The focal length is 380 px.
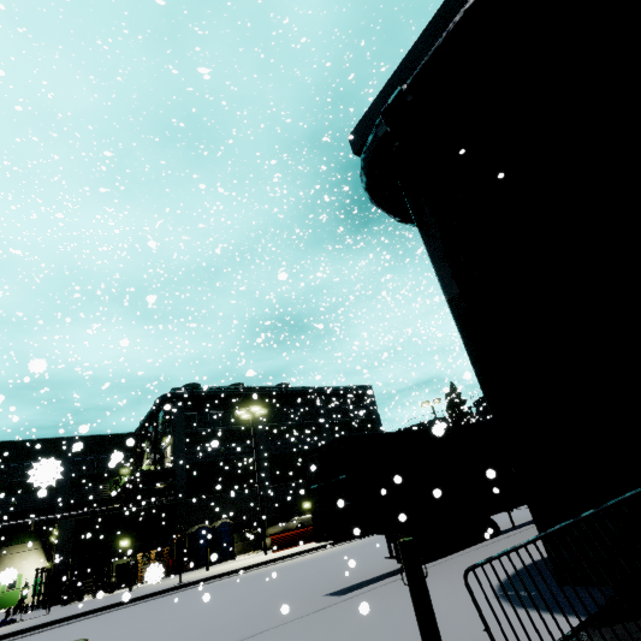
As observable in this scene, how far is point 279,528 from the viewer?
111 feet

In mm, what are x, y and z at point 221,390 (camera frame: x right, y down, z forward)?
(-9725, 7005, 38502)

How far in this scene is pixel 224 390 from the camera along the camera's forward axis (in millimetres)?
38625

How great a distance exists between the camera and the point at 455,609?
5.89m

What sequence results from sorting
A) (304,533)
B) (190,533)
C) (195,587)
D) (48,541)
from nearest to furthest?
(195,587) → (304,533) → (190,533) → (48,541)

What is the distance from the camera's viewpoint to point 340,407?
47.1 metres

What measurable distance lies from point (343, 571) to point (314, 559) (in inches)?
269

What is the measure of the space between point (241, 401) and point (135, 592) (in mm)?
20347

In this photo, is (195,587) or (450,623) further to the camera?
(195,587)

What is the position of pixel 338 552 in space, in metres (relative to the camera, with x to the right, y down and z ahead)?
(0.95, 12.18, 20.61)

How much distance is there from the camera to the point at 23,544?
129 feet

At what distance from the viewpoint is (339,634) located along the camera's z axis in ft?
19.6

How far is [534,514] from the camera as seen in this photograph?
20.2 feet

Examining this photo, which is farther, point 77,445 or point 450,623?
point 450,623

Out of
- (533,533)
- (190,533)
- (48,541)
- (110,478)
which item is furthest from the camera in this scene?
(110,478)

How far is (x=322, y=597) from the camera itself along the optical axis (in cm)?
1047

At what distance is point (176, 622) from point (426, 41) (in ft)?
55.2

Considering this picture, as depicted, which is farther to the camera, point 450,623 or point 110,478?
point 110,478

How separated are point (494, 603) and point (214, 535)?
32.0 metres

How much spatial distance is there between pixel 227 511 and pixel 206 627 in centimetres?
2726

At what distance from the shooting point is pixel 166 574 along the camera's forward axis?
3089cm

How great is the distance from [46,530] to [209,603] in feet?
124

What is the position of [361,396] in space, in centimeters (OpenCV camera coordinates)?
(507, 952, 4792)
